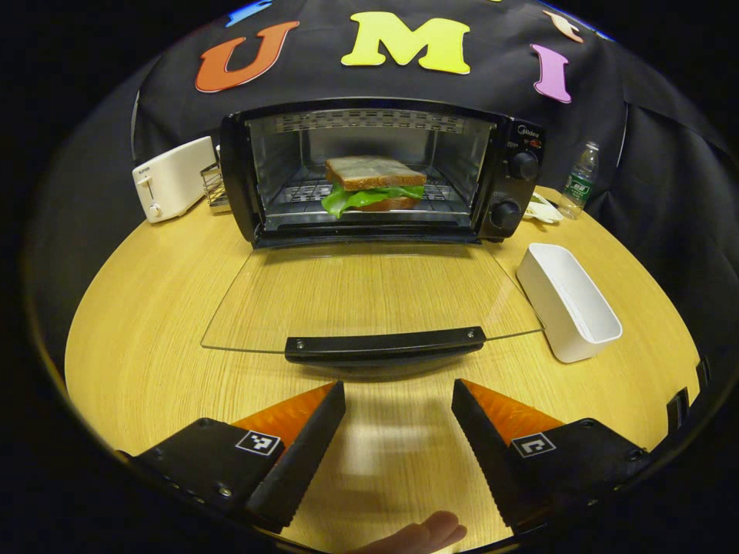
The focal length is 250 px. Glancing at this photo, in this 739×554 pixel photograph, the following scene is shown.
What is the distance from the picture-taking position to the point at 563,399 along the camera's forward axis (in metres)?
0.139

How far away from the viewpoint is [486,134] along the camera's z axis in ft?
0.607

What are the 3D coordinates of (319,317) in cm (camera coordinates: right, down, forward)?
(-4.6, 4.2, 22.1)

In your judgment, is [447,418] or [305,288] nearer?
[447,418]

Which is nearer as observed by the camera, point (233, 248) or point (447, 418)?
point (447, 418)

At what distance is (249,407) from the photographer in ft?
0.488

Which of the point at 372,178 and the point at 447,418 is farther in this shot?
the point at 372,178

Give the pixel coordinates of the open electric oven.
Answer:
(376, 169)

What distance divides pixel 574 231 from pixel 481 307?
0.333 meters

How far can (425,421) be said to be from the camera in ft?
0.474

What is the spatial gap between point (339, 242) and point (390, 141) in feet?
0.896

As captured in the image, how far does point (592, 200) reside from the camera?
61.2cm

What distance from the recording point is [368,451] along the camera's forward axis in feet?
0.418

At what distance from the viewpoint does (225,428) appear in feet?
0.232

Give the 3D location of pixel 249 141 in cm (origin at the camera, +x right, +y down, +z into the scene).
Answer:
(-12.8, -15.4, 19.0)

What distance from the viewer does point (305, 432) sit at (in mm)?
86

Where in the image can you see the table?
(145, 322)

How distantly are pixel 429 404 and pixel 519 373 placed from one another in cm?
8.7

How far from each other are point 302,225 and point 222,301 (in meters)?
0.135
